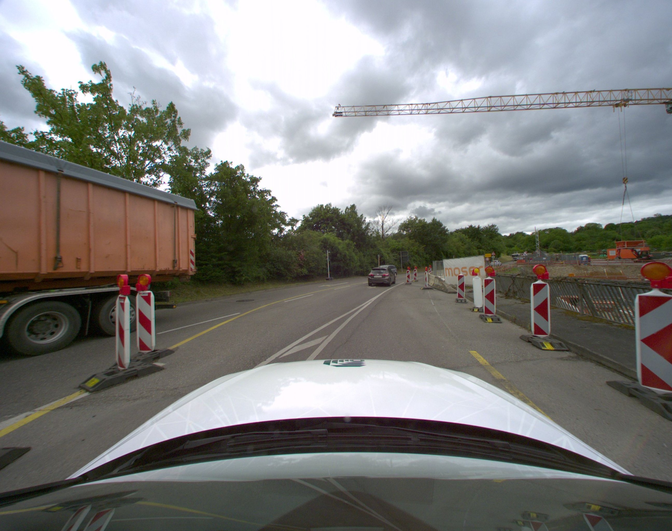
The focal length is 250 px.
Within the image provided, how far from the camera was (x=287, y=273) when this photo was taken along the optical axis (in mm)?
21486

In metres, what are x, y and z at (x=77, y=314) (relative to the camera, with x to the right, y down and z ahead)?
(-5.83, 1.10, 5.57)

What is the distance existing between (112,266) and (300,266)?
17.6 m

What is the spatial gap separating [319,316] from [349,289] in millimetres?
9855

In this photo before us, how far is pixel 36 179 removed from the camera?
15.7 feet

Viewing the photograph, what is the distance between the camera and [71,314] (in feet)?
17.4

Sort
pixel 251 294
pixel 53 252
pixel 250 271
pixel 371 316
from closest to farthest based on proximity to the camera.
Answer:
pixel 53 252 < pixel 371 316 < pixel 251 294 < pixel 250 271

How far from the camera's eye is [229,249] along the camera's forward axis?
56.8 feet

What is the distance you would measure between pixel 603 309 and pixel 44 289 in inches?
507

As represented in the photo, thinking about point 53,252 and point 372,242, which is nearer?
point 53,252

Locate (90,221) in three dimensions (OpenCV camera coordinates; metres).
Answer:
(-5.56, -0.93, 5.60)

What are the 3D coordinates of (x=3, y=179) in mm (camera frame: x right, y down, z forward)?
(-5899, -1469, 4402)

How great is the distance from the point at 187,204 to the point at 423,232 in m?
52.4

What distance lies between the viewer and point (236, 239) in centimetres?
1625

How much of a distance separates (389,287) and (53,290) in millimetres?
16376

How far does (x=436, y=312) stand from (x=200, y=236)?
27.2 ft

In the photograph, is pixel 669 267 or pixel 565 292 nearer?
pixel 565 292

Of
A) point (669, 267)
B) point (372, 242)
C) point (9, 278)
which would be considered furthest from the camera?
point (669, 267)

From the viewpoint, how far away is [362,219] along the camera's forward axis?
36.5 meters

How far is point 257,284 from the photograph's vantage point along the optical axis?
1900cm

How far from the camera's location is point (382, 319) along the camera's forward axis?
7.34 m

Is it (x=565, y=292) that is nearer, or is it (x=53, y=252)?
(x=53, y=252)

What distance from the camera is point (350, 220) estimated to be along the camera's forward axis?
1572 inches
